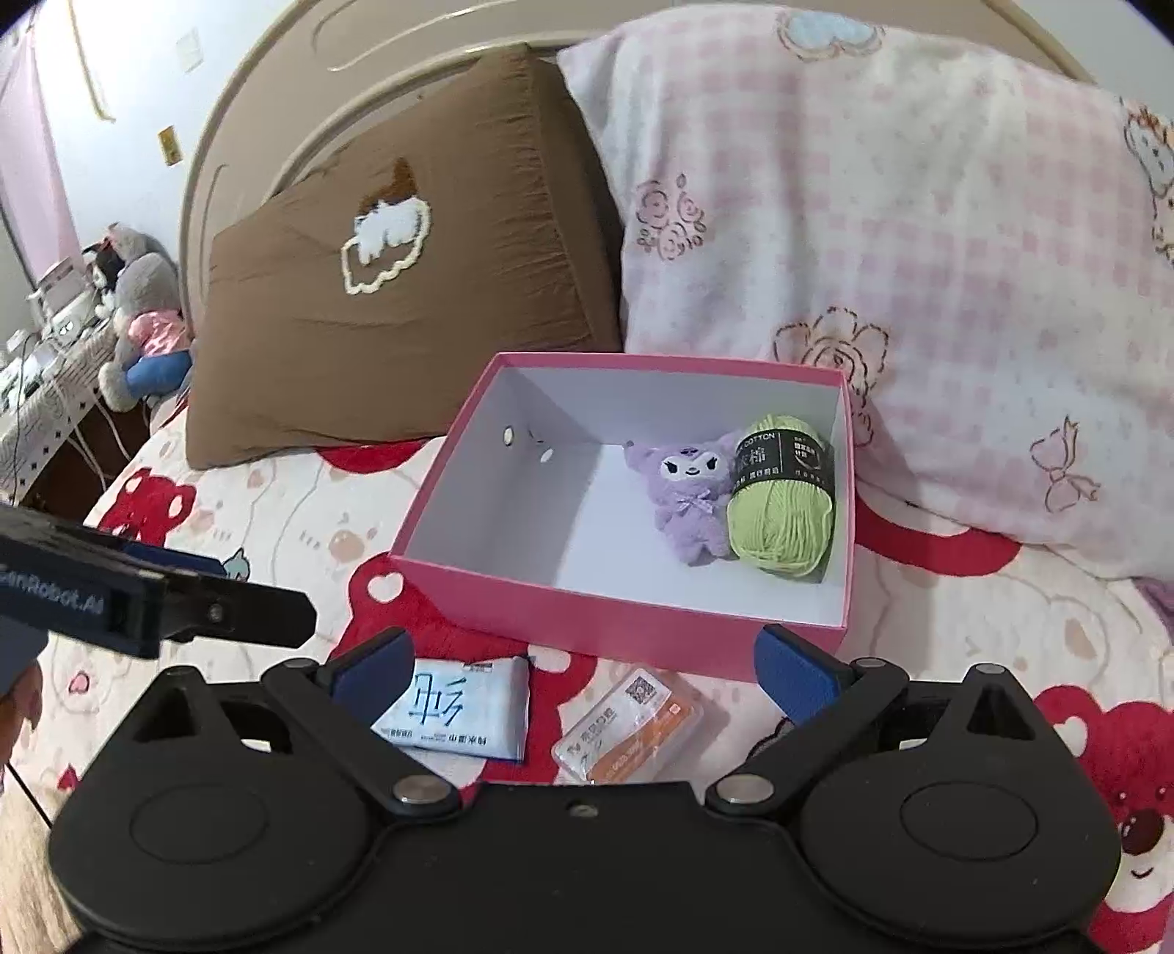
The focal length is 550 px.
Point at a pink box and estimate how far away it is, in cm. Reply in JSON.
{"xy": [624, 624], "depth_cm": 31.8}
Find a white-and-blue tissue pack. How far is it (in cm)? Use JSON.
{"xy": [461, 708], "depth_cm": 36.7}
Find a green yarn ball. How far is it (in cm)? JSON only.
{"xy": [781, 500], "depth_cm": 35.3}
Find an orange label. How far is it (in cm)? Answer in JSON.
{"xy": [630, 722], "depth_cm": 32.9}
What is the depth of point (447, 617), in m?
0.418
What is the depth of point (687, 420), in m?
0.449
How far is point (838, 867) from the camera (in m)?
0.042
